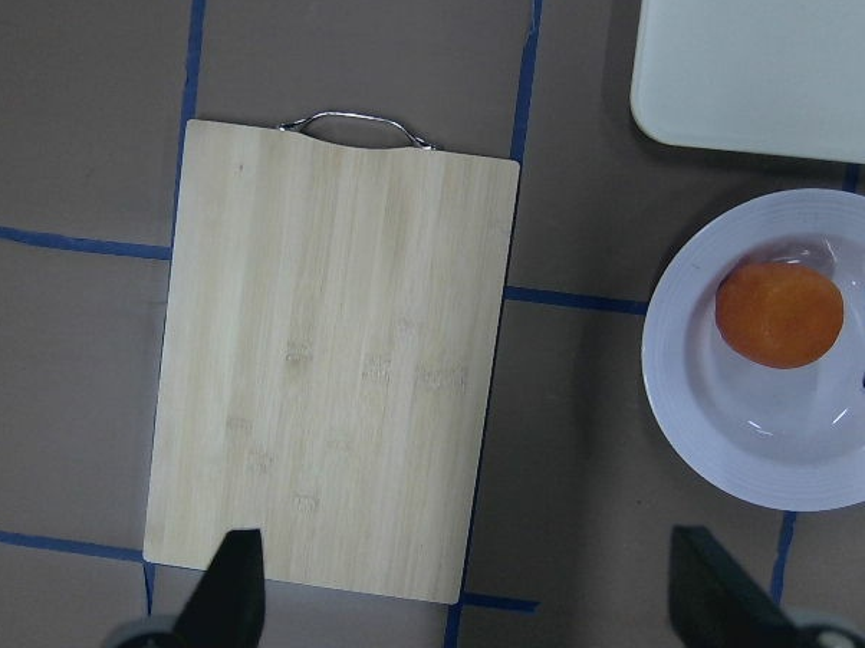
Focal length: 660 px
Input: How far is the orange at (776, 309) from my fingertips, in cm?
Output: 35.7 centimeters.
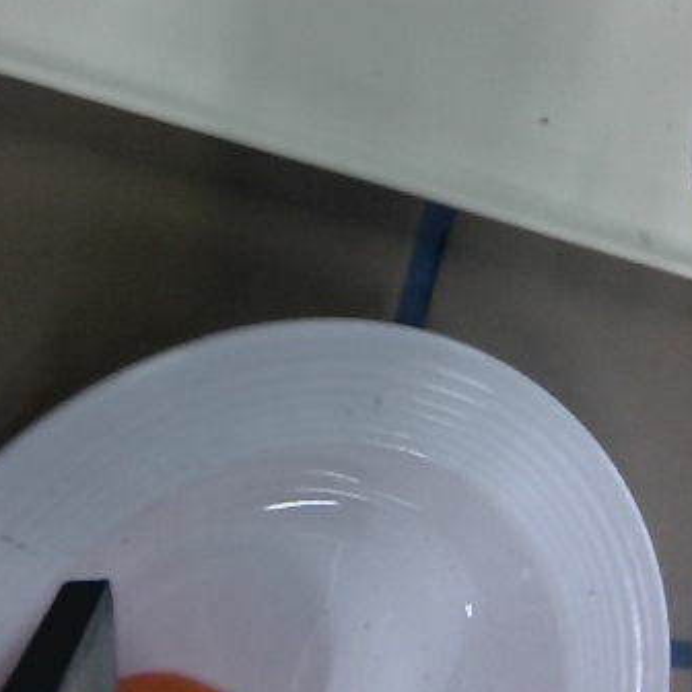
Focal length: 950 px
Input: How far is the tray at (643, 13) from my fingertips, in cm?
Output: 18.9 centimeters.
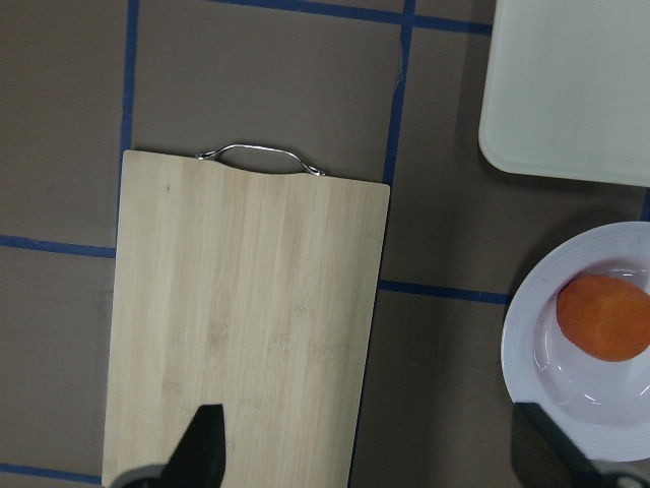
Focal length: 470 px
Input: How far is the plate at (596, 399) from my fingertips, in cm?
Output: 39.0 centimeters.
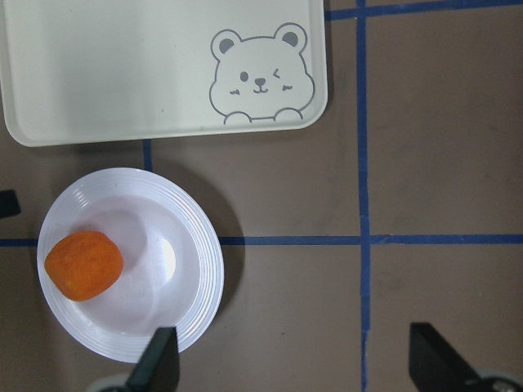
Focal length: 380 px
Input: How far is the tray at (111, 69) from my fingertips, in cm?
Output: 38.9 centimeters.
